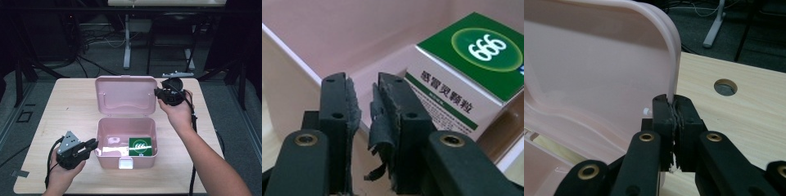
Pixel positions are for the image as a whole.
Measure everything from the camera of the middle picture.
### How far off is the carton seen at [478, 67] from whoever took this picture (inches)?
8.6 inches

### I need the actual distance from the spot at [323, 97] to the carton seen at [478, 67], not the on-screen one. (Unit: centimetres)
15.6 centimetres

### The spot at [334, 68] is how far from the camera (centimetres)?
26.2 centimetres

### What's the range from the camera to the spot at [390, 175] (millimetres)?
87 millimetres

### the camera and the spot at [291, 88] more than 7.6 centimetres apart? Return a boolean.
True

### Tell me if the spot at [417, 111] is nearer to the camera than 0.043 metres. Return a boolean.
False

